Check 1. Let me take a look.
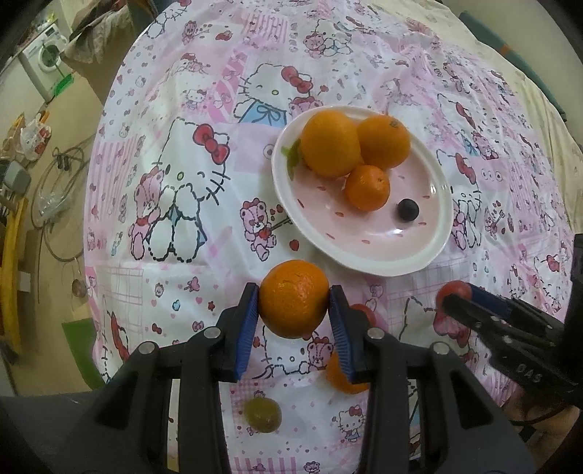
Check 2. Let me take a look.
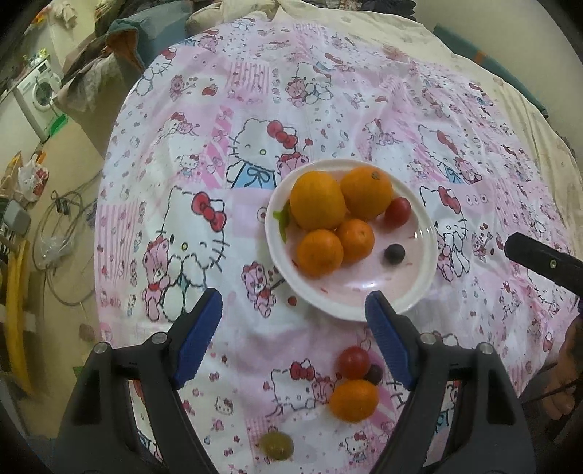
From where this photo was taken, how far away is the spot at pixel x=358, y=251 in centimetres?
Approximately 21.2 cm.

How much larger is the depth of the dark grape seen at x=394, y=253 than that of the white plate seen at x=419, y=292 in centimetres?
Approximately 3.2 cm.

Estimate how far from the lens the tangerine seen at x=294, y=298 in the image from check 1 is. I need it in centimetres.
Approximately 10.2 cm.

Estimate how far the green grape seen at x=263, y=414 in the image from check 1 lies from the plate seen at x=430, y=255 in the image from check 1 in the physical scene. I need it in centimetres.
Approximately 19.1 cm.

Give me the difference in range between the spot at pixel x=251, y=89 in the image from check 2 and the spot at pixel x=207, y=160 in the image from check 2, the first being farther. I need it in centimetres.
Approximately 8.7 cm.

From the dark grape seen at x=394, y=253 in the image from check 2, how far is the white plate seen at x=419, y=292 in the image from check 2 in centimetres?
Approximately 5.2 cm.

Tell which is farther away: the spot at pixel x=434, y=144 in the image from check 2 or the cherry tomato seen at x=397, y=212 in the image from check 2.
The spot at pixel x=434, y=144 in the image from check 2.

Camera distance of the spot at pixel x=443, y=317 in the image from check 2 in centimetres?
Approximately 20.4 cm.

